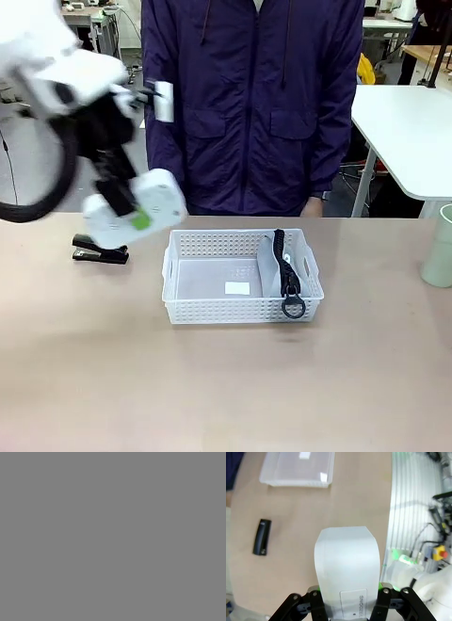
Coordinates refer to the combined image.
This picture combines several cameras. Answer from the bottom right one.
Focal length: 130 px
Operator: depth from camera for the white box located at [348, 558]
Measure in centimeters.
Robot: 8.6 centimeters
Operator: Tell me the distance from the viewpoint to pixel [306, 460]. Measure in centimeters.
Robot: 36.6 centimeters
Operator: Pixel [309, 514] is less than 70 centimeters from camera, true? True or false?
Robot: true
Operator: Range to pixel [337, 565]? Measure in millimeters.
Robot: 86 millimeters
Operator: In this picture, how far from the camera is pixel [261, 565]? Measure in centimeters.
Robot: 38.6 centimeters
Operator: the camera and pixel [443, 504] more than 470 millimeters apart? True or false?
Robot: true
